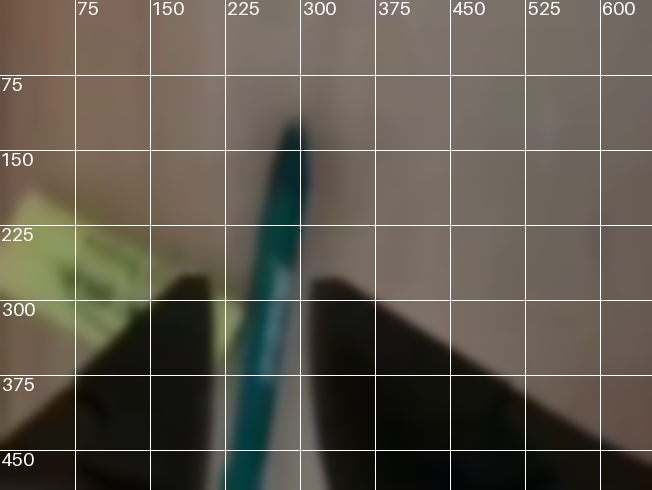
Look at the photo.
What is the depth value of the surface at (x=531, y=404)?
7.6cm.

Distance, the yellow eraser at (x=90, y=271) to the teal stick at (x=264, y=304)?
3.4cm.

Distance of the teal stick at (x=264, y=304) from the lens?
17.2cm.

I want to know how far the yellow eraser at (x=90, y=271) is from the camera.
16.8cm.

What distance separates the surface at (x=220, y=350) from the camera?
17.3cm.

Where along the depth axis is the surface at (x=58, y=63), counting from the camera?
16.7cm.

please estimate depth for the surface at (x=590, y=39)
17.5cm.

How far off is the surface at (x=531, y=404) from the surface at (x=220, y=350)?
10.4cm.

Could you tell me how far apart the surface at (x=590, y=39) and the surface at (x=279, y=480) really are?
10.7cm.

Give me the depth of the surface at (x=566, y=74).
17.6cm.

